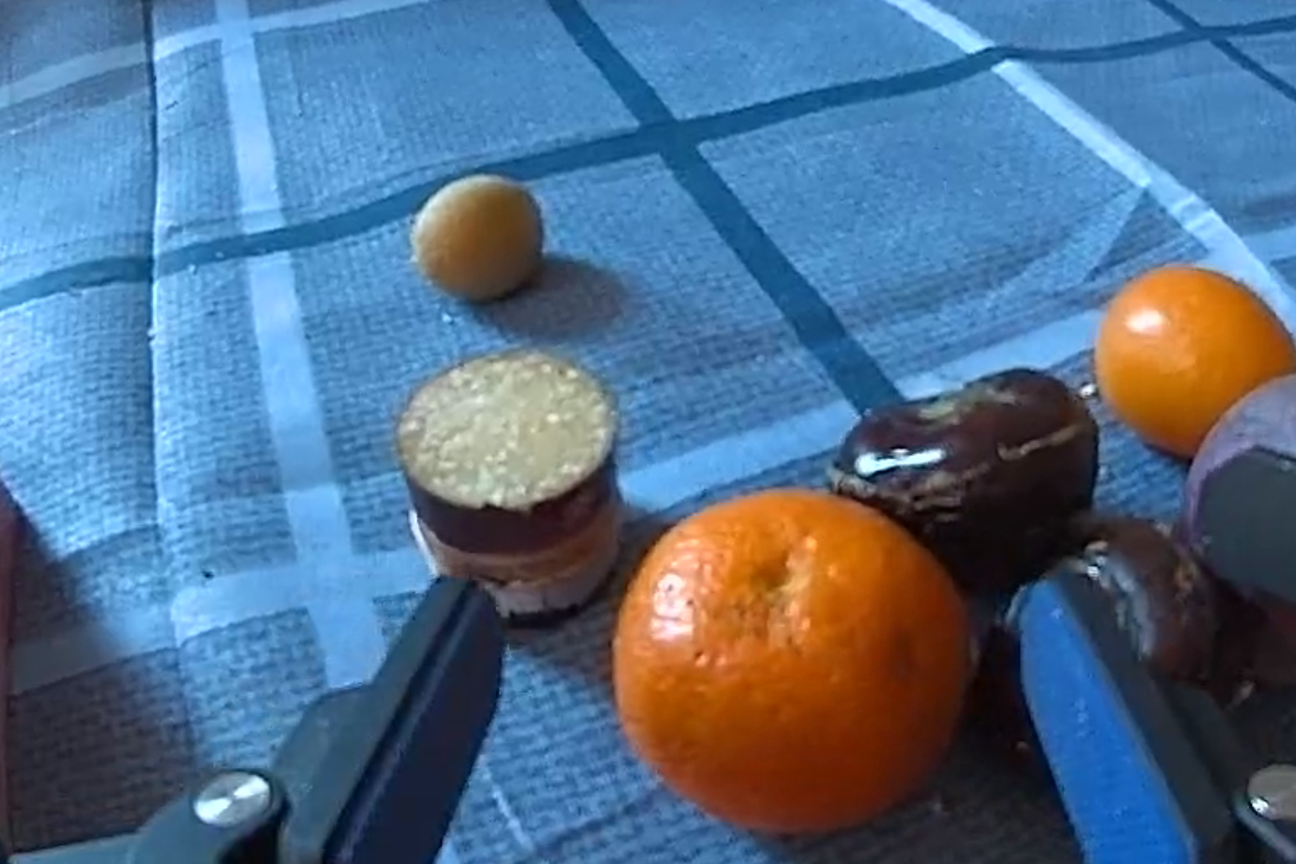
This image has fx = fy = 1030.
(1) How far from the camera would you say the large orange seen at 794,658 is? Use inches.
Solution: 4.7 inches.
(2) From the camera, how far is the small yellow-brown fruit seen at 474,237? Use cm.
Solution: 20.4 centimetres.
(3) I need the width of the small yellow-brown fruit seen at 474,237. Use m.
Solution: 0.028 metres.
